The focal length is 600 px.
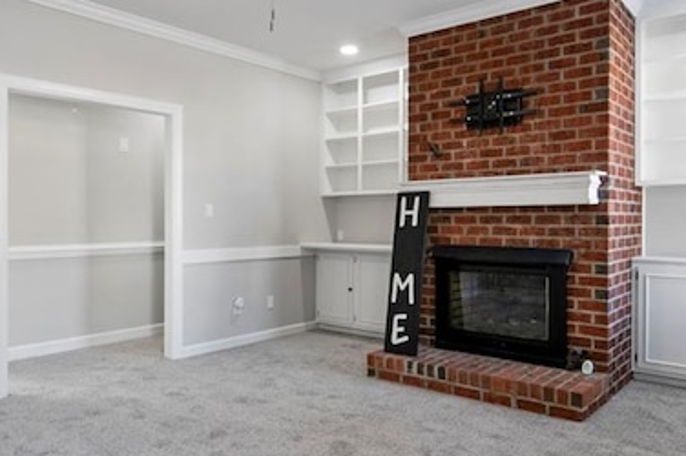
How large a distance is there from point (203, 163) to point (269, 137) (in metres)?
0.82

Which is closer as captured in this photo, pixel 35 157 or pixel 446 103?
pixel 446 103

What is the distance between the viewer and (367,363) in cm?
434

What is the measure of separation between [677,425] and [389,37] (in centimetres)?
350

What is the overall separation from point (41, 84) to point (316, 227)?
296cm

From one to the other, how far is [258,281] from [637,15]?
151 inches

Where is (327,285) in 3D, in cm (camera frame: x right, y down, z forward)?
(-15, 56, 603)

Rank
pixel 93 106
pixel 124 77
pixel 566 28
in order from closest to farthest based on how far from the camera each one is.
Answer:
pixel 566 28 → pixel 124 77 → pixel 93 106

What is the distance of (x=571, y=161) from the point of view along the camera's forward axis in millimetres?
3837

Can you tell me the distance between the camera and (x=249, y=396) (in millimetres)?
3927

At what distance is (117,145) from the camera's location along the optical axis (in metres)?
5.76

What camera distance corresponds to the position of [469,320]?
4.39 m

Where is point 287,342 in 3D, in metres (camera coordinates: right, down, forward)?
(-0.50, 1.03, 5.56)

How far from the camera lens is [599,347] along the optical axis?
3.76 m

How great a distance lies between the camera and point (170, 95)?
4.85m

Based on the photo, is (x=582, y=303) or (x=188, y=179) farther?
(x=188, y=179)

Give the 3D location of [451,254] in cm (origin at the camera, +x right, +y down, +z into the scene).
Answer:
(80, 19, 439)

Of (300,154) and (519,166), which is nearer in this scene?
(519,166)

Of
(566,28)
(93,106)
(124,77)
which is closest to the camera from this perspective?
(566,28)

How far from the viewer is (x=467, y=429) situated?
3.30 m

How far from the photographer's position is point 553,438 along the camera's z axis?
3.15m

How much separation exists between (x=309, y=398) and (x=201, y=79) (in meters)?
2.84

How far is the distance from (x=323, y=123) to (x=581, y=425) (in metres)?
3.96
